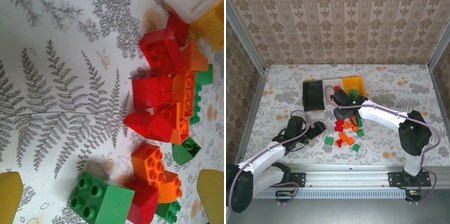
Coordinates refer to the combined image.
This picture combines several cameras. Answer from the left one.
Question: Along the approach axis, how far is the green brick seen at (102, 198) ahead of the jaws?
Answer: 2.4 cm

